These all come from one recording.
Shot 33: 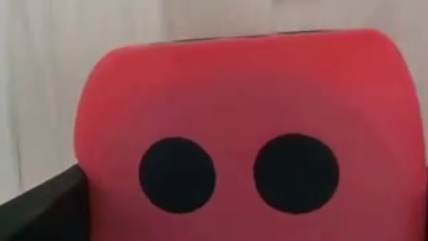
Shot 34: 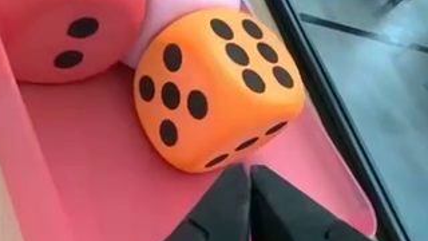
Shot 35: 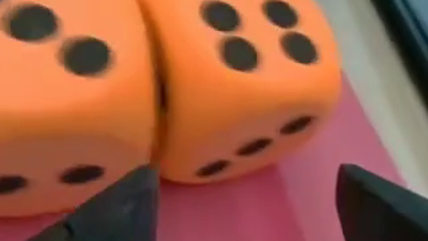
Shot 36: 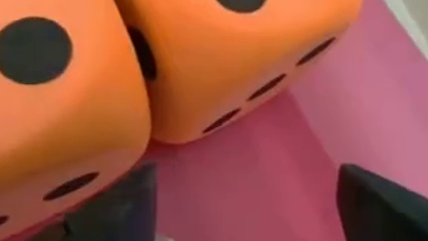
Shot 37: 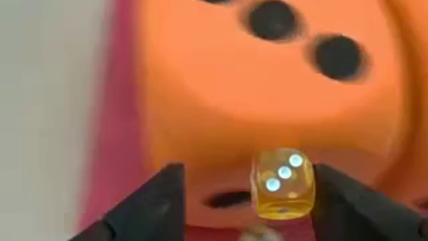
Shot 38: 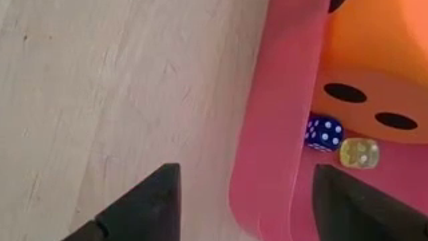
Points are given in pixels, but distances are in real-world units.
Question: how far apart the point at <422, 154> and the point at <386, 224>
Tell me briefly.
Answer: I get 17.6 centimeters.

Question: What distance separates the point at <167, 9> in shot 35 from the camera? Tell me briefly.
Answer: Approximately 16.6 centimeters.

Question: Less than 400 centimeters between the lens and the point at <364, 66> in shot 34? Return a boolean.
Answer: true

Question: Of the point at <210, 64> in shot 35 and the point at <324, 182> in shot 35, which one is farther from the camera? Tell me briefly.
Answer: The point at <324, 182> in shot 35 is the farther one.

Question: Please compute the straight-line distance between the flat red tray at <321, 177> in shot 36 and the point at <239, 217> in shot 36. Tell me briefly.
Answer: Looks like 4.3 centimeters.

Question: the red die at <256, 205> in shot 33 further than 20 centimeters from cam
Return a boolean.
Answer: false

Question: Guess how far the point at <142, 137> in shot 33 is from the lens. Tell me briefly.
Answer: It's roughly 9.6 centimeters from the lens.

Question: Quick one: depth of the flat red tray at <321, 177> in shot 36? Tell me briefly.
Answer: Around 19.4 centimeters.

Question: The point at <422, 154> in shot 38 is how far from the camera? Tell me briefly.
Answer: Around 22.9 centimeters.

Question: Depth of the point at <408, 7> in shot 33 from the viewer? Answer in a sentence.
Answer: The camera is 17.5 centimeters from the point at <408, 7> in shot 33.

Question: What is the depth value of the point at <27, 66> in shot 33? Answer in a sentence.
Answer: The camera is 18.6 centimeters from the point at <27, 66> in shot 33.

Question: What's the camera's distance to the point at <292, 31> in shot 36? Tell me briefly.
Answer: Around 12.2 centimeters.

